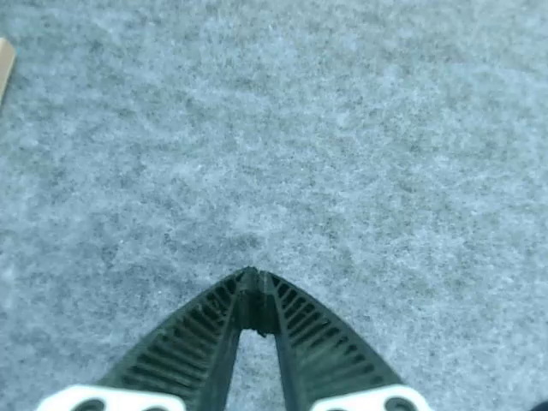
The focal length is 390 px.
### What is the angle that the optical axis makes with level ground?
Approx. 76 degrees.

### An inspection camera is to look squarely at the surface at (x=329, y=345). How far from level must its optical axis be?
Approx. 33 degrees.

